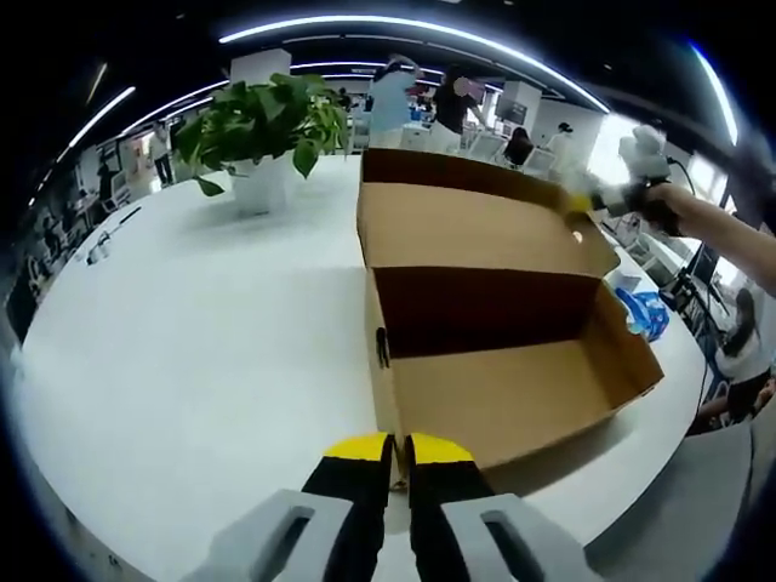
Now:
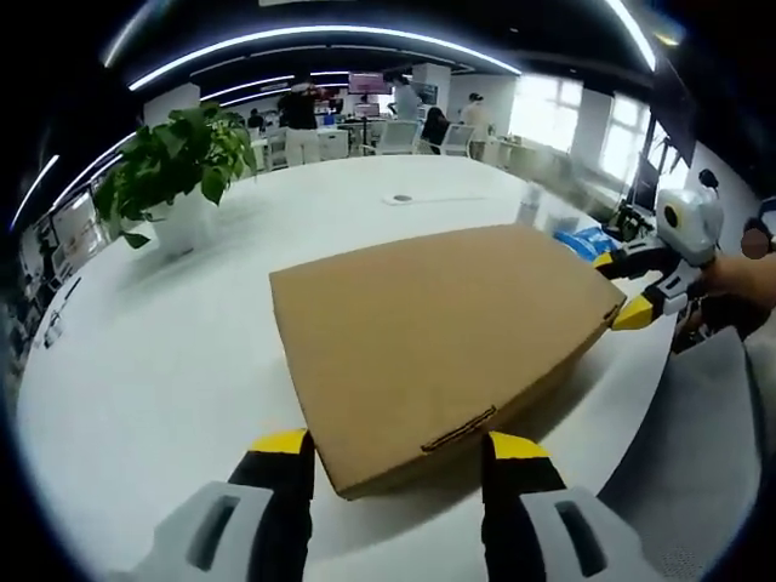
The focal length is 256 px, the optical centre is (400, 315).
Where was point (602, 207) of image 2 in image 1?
[661, 268]
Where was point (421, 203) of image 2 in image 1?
hidden
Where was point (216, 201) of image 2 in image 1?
[304, 173]
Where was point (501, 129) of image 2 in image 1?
[580, 164]
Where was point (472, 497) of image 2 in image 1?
hidden
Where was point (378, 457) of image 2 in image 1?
hidden
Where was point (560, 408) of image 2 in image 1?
[581, 457]
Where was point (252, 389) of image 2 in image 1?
[309, 368]
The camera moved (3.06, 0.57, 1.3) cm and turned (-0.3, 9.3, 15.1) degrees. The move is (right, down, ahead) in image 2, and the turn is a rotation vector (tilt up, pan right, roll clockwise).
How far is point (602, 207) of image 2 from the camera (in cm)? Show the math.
Match in image 1: (661, 268)
Lens distortion: too large to triangulate
Estimated depth: about 167.3 cm
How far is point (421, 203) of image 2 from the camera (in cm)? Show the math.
Match in image 1: hidden, so can't triangulate
Estimated depth: about 52.5 cm
